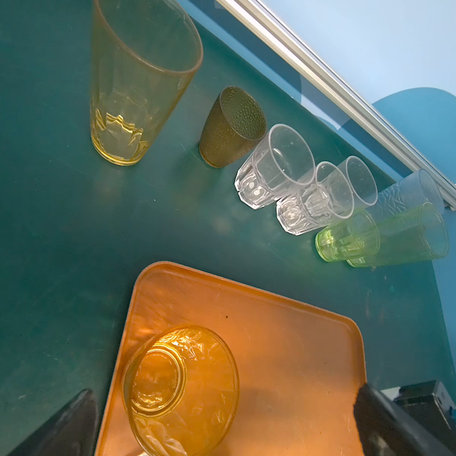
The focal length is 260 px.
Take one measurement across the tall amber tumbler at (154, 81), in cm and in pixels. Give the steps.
Actual span ≈ 8.0 cm
Endpoints: (91, 80), (189, 82)
Span in pixels = √((189 − 91)² + (82 − 80)²) = 98 px
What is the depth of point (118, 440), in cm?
22.0
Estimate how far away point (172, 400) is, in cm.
24.4
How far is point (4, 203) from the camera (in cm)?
22.6
